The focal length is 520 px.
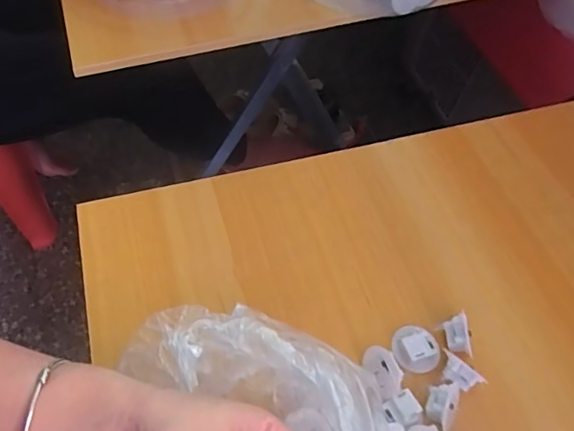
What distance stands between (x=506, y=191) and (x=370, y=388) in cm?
27.0

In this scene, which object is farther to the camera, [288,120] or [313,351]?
[288,120]

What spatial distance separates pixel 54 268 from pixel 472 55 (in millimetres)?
976

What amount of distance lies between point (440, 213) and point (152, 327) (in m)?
0.278

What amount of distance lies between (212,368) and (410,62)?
1051mm

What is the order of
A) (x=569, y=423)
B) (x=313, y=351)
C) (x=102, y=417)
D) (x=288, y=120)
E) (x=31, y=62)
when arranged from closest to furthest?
(x=102, y=417)
(x=313, y=351)
(x=569, y=423)
(x=31, y=62)
(x=288, y=120)

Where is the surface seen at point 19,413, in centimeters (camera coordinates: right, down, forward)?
(-14.9, 10.9, 28.6)

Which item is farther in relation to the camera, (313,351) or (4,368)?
(313,351)

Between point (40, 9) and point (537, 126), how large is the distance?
0.674 metres

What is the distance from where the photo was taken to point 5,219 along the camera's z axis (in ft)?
3.317

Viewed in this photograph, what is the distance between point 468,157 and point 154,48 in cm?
33.0

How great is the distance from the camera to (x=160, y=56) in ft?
1.712

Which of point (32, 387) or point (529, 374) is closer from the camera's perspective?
point (32, 387)

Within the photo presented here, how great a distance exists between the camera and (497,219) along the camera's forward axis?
0.509 m

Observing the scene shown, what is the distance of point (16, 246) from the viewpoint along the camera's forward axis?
0.981 m

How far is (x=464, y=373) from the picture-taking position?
39.6cm

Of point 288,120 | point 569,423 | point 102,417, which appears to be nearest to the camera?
point 102,417

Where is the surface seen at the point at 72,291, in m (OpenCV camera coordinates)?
(-0.395, 0.140, 0.937)

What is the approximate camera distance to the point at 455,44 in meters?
1.201

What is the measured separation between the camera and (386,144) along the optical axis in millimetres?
523

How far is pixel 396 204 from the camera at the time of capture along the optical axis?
494 mm

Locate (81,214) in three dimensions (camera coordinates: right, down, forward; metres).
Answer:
(-0.184, 0.000, 0.447)

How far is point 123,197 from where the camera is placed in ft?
1.510
